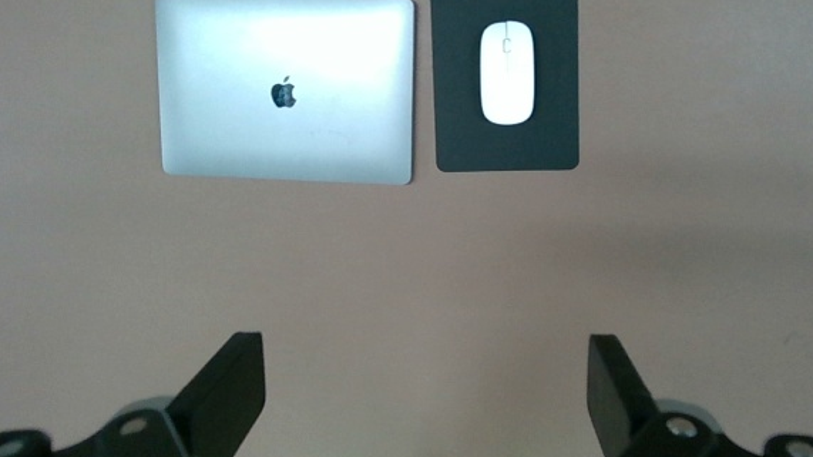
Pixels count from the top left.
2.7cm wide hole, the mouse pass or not nope
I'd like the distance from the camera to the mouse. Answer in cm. 61cm
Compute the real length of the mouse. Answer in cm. 12cm
